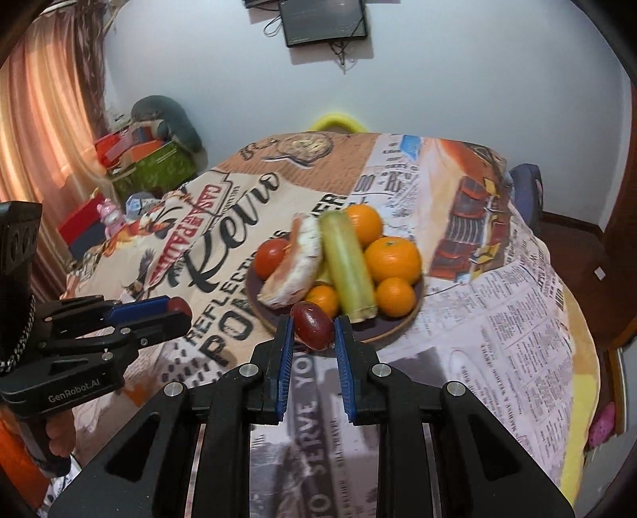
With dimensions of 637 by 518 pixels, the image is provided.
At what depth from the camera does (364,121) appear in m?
1.093

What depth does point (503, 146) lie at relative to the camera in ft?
2.971

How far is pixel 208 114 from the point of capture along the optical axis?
1.221 meters

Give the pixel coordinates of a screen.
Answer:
[322, 20]

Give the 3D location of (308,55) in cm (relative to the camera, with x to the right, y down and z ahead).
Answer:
(-1.5, -103.0, 89.9)

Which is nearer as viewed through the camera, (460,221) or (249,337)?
(249,337)

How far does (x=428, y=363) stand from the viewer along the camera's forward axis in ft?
0.616

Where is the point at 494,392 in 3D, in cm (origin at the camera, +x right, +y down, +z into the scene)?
(16.0, 11.2, 14.9)

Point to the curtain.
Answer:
[43,119]

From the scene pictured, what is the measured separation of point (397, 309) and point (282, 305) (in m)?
0.102

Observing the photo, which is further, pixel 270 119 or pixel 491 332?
pixel 270 119

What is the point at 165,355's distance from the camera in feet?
0.727

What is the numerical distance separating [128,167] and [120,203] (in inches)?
11.57

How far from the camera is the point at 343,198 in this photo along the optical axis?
411 mm

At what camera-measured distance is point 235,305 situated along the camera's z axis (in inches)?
10.42

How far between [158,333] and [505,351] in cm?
28.7

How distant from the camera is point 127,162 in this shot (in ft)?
3.457

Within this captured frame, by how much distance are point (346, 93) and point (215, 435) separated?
132.6 centimetres

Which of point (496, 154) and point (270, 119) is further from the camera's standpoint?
point (270, 119)
